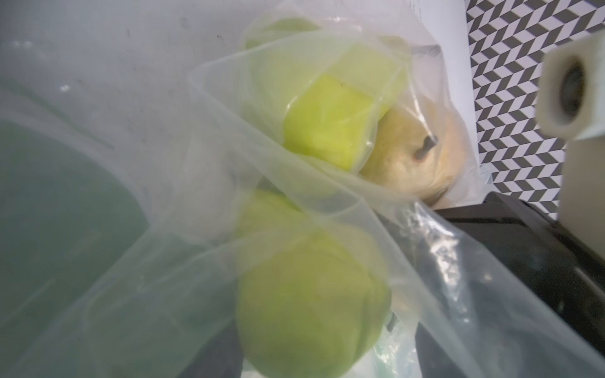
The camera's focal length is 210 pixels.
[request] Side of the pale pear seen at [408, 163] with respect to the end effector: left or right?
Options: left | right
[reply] right
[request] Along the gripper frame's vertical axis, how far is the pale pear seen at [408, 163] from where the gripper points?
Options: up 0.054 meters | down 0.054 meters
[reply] up 0.054 meters
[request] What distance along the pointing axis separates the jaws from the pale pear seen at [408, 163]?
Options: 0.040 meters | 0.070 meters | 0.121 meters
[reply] 0.040 meters
